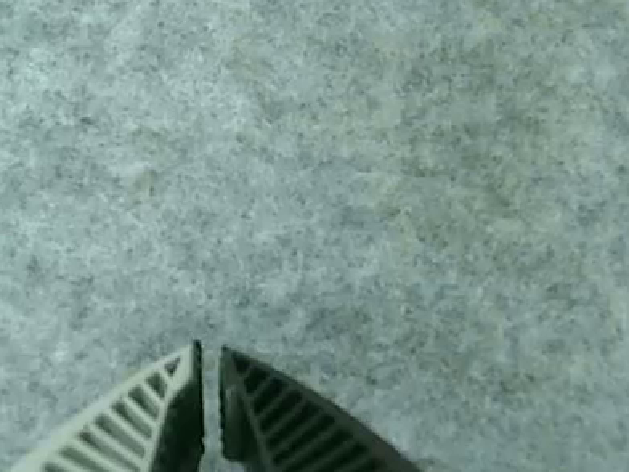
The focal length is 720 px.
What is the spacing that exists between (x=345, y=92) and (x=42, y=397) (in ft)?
0.300

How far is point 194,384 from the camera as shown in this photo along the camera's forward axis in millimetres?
118

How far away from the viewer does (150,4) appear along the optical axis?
0.514 ft

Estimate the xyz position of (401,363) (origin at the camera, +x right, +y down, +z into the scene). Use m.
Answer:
(0.019, 0.028, 0.159)

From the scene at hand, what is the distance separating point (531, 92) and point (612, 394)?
0.073 m

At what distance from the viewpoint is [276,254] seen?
0.510 feet

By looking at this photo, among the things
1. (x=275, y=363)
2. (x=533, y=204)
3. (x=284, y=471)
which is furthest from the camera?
(x=533, y=204)

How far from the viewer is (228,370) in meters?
0.123

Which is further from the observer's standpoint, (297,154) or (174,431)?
(297,154)

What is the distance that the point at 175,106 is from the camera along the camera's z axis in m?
0.154

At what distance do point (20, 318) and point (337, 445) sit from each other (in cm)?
7.3

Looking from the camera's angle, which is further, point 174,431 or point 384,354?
point 384,354

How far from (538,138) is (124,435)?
12.1 centimetres

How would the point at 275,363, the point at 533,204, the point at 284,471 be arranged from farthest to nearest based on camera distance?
the point at 533,204 > the point at 275,363 > the point at 284,471

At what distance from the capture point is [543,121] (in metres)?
0.177

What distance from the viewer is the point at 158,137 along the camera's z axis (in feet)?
0.500

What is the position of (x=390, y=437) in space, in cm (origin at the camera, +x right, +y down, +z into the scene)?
(1.6, 4.3, 15.7)

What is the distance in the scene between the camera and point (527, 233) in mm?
171

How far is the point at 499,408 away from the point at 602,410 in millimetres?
26

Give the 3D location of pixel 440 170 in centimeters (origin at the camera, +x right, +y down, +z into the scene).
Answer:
(2.9, -1.5, 16.8)

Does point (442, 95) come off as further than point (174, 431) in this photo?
Yes

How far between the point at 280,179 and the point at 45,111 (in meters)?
0.051

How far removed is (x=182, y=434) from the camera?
0.362 feet
